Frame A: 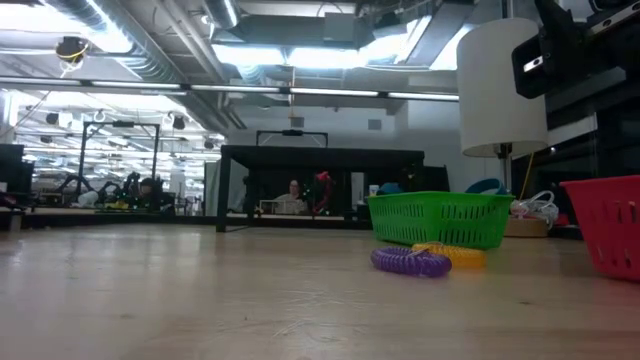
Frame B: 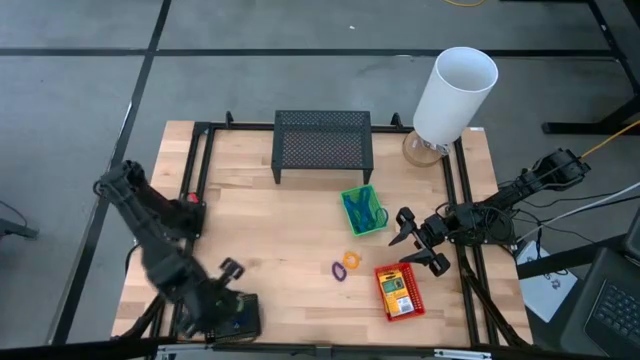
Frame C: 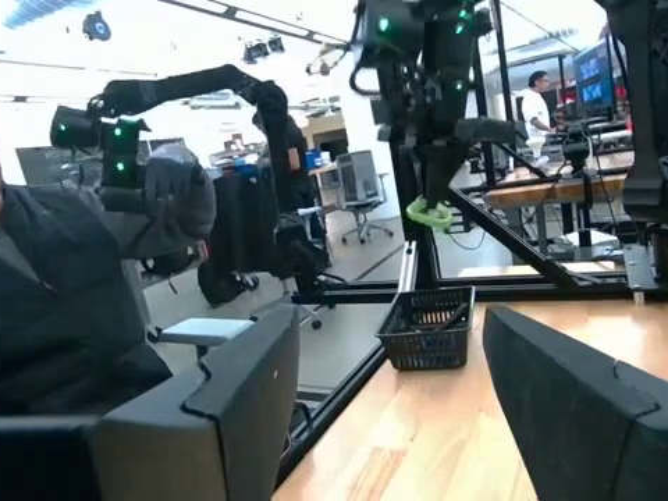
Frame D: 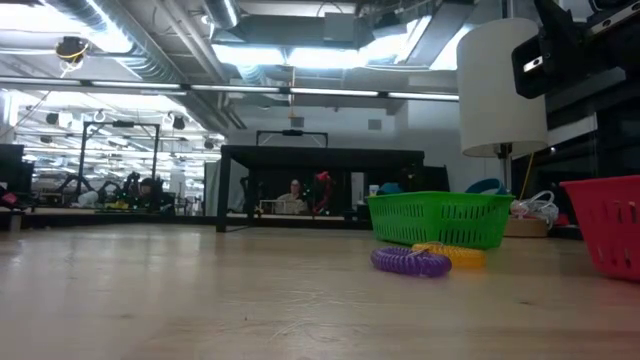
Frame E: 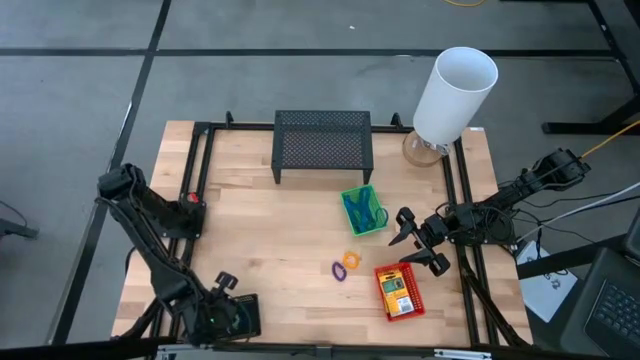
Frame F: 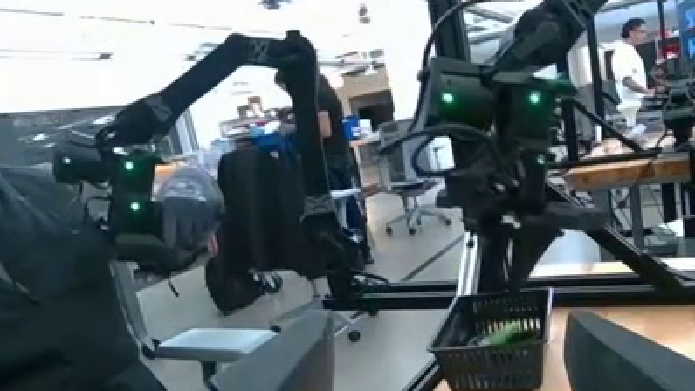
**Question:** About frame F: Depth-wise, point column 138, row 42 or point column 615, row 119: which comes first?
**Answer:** It's point column 615, row 119.

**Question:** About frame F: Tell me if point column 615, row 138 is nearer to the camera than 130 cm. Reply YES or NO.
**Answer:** NO

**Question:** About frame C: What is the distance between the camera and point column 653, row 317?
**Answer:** It's roughly 53 cm from the lens.

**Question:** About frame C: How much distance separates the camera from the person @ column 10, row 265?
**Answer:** It's roughly 66 cm from the lens.

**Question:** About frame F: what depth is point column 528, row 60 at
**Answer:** Looks like 51 cm.

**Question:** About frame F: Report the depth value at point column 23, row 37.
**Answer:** Roughly 420 cm.

